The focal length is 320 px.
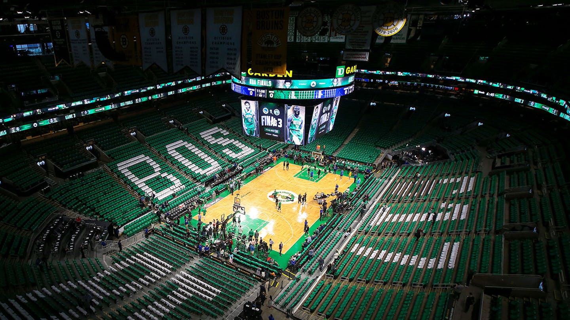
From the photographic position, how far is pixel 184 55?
13.3 metres

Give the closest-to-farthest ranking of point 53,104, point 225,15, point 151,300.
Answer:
point 225,15 < point 151,300 < point 53,104

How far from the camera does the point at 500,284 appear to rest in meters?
11.1

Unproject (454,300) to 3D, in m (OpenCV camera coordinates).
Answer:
(5.80, 4.84, 11.04)

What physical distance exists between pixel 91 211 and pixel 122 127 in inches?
408

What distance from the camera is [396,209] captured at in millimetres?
21438

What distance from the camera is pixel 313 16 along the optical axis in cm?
1358

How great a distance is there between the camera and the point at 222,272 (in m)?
16.9

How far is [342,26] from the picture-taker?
14.0 metres

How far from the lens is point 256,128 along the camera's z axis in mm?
20891

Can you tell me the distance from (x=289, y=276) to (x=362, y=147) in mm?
18996

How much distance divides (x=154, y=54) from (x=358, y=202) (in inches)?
648

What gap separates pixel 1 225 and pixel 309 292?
17197 millimetres

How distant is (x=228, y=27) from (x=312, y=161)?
21162 millimetres

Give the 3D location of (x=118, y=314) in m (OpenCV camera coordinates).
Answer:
(-6.97, 6.49, 13.49)

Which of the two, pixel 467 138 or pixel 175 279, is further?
pixel 467 138

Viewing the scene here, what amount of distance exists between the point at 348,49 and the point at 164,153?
18947 millimetres

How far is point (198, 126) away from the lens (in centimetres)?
3334

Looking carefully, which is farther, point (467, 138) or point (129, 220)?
point (467, 138)

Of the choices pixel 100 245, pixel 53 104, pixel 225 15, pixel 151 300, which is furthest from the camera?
pixel 53 104

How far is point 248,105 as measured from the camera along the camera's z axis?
20.7 metres

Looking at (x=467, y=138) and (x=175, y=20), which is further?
(x=467, y=138)

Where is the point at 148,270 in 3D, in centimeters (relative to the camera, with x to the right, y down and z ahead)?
(-713, 579, 1680)
